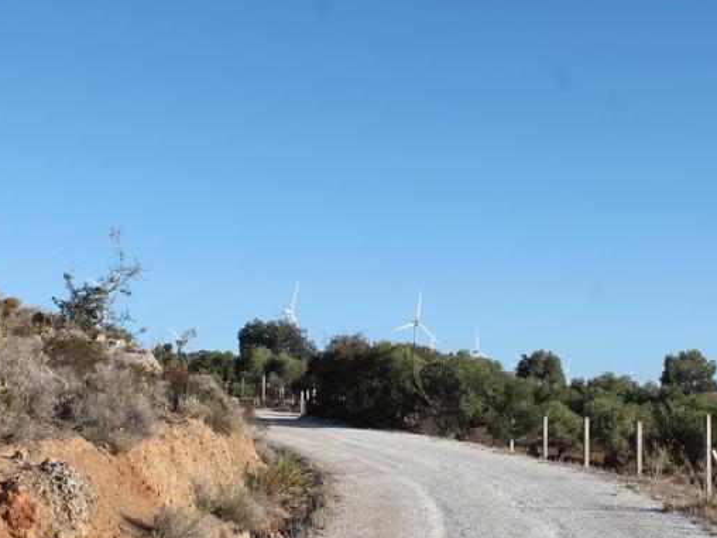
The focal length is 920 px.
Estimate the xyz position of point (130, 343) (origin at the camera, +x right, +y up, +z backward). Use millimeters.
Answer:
(-5298, -1746, -21703)

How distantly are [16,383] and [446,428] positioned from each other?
93.6 feet

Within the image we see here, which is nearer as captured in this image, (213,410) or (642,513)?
(642,513)

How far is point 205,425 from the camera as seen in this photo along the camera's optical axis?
19.0m

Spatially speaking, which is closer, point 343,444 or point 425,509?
point 425,509

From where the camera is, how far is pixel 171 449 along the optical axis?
52.5ft

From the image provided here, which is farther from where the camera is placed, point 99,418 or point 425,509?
point 425,509

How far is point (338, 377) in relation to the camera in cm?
4862

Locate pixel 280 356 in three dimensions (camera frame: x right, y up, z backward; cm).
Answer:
(-668, -749, -7911)

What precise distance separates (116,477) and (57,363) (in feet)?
9.69

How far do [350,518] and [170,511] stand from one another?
12.4ft

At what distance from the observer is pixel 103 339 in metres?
20.2

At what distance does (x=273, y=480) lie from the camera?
19.6 meters

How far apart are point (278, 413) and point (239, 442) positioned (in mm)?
34859

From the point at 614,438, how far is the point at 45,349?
25.5m

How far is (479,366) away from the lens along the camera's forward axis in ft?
133

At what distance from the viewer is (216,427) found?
65.7 feet

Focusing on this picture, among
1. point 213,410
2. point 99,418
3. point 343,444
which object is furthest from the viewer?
point 343,444

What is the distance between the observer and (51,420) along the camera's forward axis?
1310cm

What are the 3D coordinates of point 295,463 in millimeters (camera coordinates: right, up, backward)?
(-1609, -5002, -23690)

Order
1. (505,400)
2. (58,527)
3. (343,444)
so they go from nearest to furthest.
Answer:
(58,527)
(343,444)
(505,400)

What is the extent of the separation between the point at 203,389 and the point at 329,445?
33.4 feet

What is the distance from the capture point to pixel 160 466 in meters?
14.9
